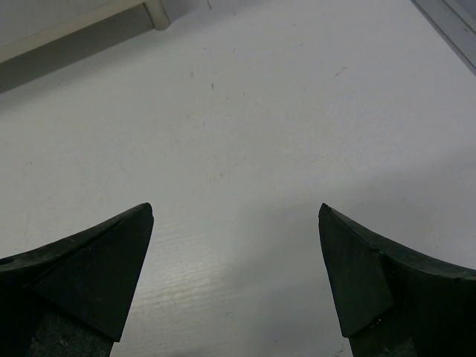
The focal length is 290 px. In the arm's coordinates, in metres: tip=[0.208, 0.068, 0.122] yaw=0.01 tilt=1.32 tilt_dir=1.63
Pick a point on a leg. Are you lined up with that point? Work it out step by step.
Leg: at (158, 18)
Spot straight below the gripper: (266, 256)
Offset right in the image: about -0.141 m
Offset up in the image: about 0.325 m
Image right, in the arm's axes = (cos(yaw), sin(yaw)) = (cos(0.01), sin(0.01)) = (1.000, 0.010)
Image up, in the arm's axes = (-sin(yaw), cos(yaw)) = (-0.010, 1.000)
Move = offset right * image right + offset up * image up = -0.141 * (1.000, 0.010) + 0.325 * (-0.010, 1.000) = (-0.144, 0.324) m
Target = tip + move = (0.208, 0.068) + (-0.144, 0.324) = (0.064, 0.392) m
Distance to move = sqrt((-0.144)^2 + 0.324^2) = 0.355 m
Lined up (within 0.02 m)? 0.355 >= 0.02, so no
